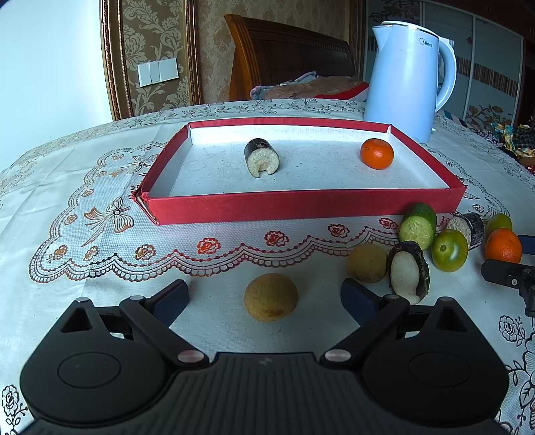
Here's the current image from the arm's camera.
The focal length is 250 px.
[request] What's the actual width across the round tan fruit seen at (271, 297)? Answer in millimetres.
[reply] Approx. 31 mm.
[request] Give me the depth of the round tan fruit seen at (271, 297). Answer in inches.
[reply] Approx. 5.2 in.
